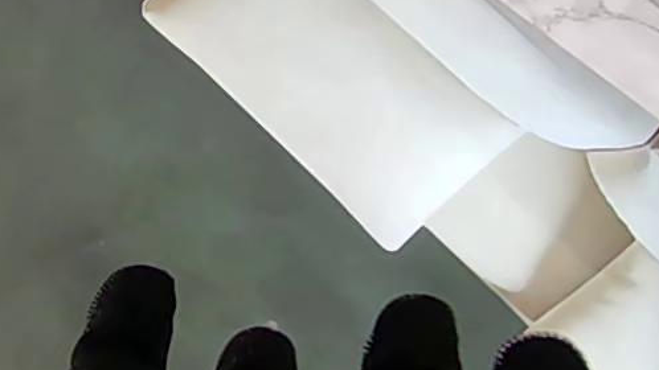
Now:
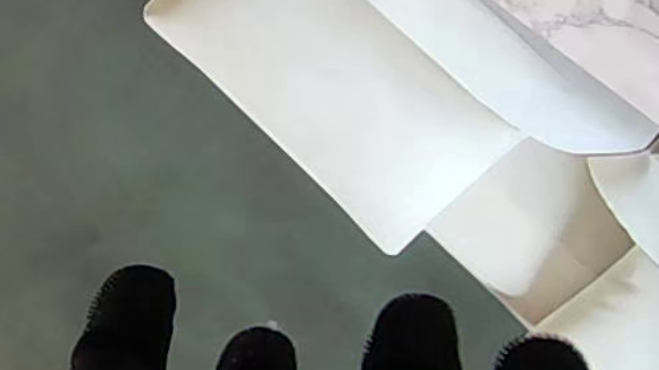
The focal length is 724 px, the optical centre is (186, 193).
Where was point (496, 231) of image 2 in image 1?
[496, 227]
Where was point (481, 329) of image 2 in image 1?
[480, 328]
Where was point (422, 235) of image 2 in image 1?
[422, 232]
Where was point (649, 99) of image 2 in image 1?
[649, 93]
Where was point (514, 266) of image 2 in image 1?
[513, 262]
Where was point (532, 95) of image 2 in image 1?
[532, 91]
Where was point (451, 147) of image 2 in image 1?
[451, 143]
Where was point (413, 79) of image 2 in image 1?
[412, 75]
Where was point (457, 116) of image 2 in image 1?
[456, 112]
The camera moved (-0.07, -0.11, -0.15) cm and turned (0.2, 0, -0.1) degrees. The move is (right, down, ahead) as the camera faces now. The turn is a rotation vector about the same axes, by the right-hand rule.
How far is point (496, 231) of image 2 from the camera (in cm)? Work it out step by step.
In image 1: (496, 227)
Lens distortion: small
Without the rotation = (496, 227) rotated by (-0.2, 0, 0.1) degrees = (496, 230)
Shift in y = 230 − 231 = -1 px, too small to triangulate
Estimated depth ≈ 59.7 cm
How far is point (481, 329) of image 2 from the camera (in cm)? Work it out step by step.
In image 1: (480, 328)
Lens distortion: small
Without the rotation = (480, 328) rotated by (-0.2, 0, 0.1) degrees = (480, 331)
Shift in y = 331 − 329 = 2 px, too small to triangulate
Estimated depth ≈ 60.5 cm
